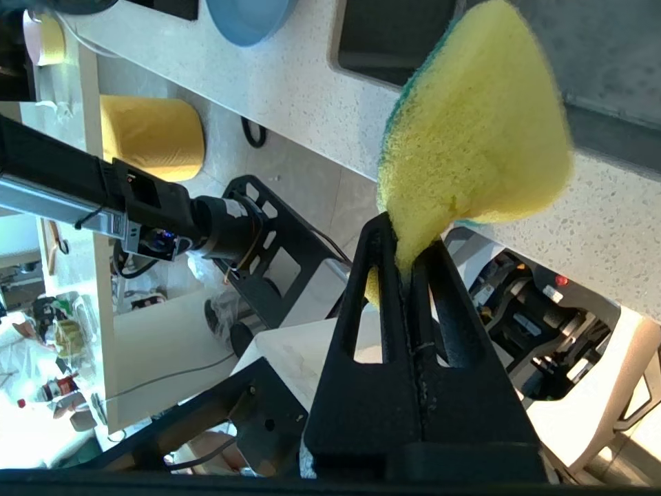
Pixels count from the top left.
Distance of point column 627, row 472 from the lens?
Approx. 113.3 centimetres.
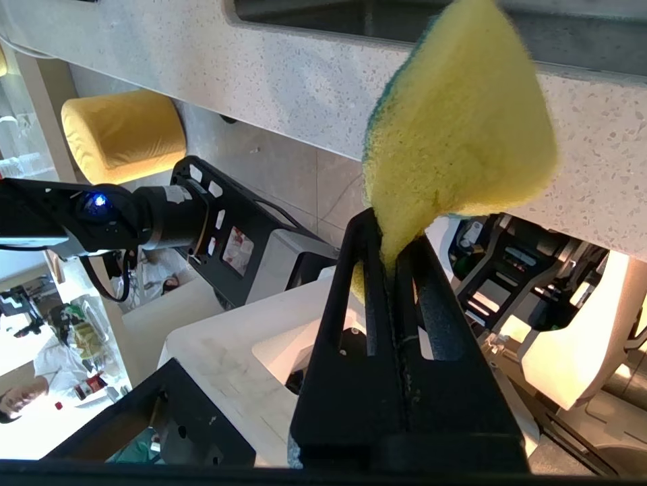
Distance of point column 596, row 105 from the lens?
Approx. 24.4 centimetres.
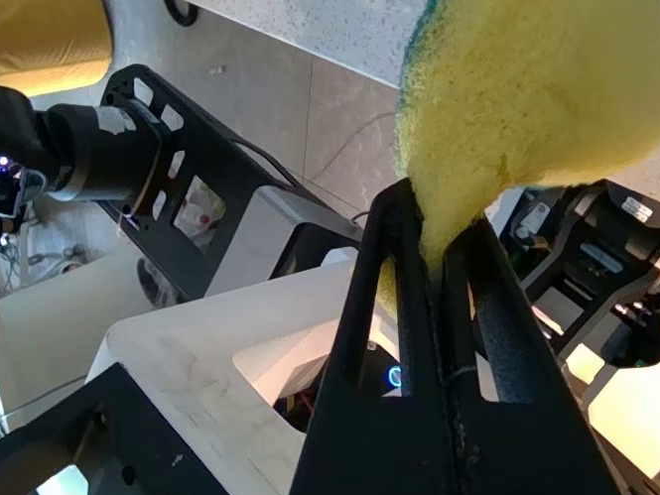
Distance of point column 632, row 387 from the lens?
Approx. 104.3 centimetres.
